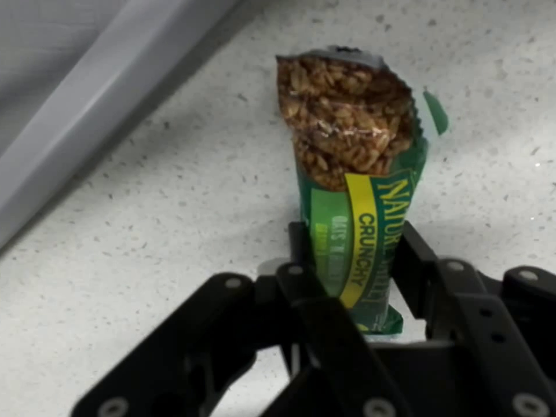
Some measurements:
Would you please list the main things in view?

Granola bar, black gripper, pale surface, grey raised edge

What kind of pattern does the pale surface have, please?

It has small dark specks scattered across it.

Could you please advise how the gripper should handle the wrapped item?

Hold it gently so that the crunchy contents don't get crushed.

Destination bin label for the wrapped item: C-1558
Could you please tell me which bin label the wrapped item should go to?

The wrapped item should go to the bin labelled C-1558.

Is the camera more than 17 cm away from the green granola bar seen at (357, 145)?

No

